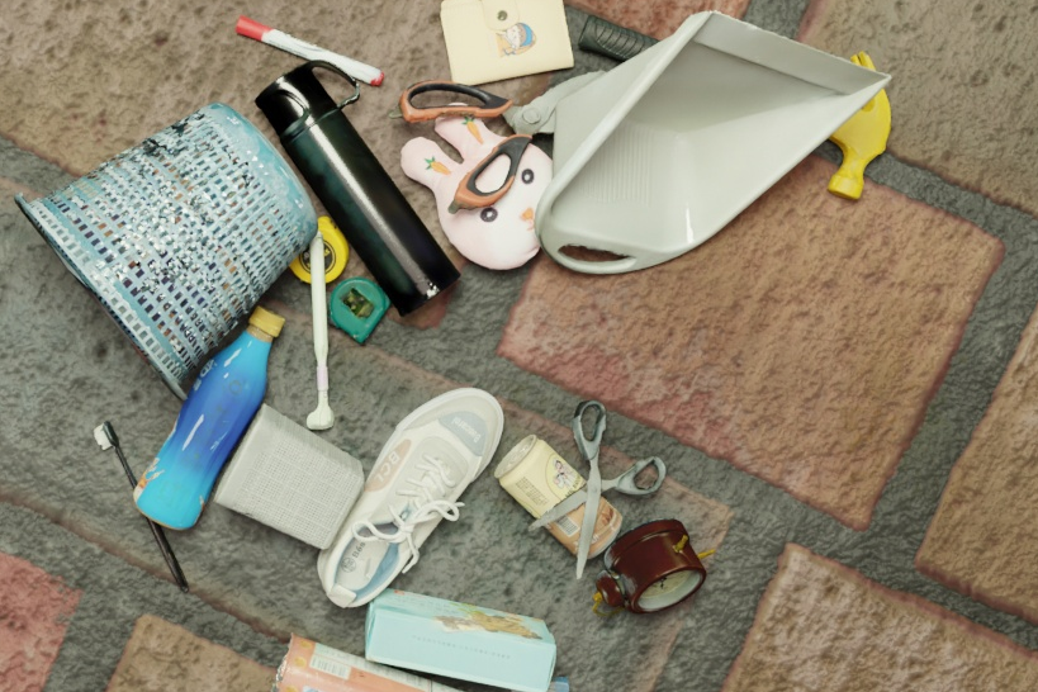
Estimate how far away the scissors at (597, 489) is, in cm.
107.0
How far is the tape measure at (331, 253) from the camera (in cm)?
109.4
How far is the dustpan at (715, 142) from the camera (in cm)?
99.1
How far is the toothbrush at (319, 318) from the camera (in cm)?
108.7
